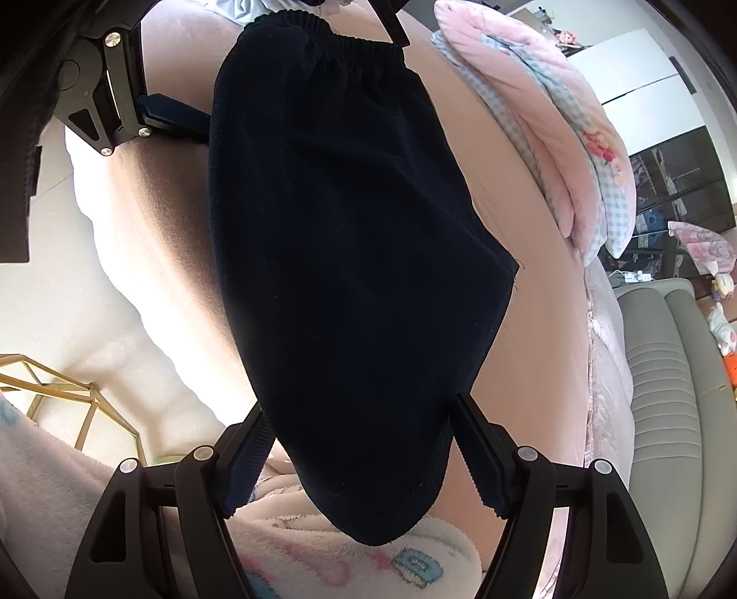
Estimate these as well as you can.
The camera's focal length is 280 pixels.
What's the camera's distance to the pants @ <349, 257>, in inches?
4.4 in

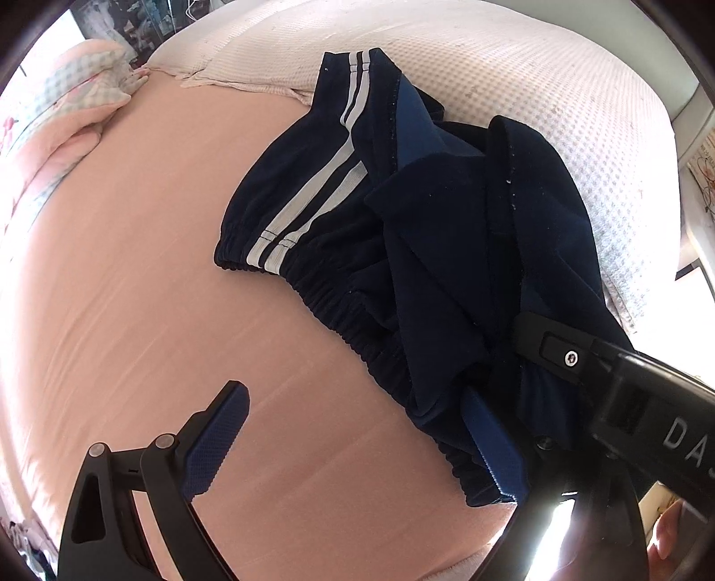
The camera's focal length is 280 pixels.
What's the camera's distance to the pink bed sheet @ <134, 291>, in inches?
5.8 in

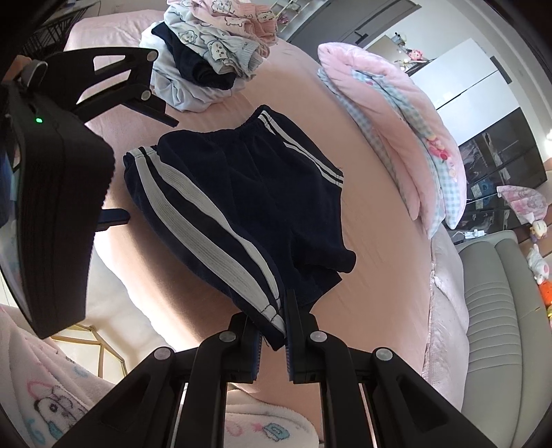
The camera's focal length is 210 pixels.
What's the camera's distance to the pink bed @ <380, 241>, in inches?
17.4 in

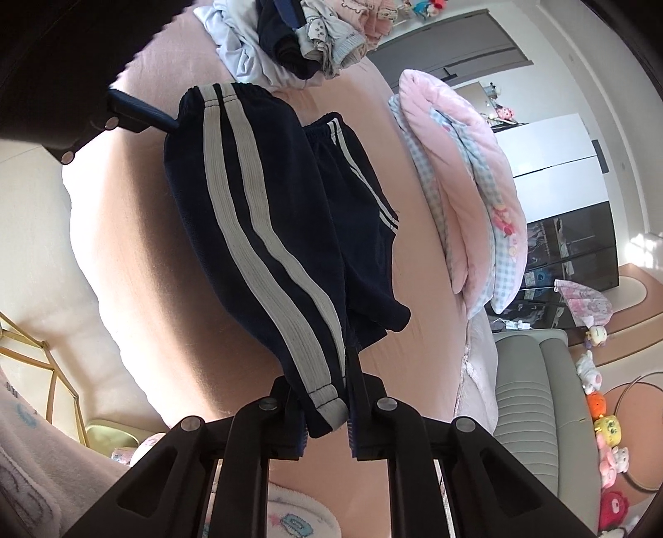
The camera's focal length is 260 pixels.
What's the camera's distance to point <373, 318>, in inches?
9.7 in

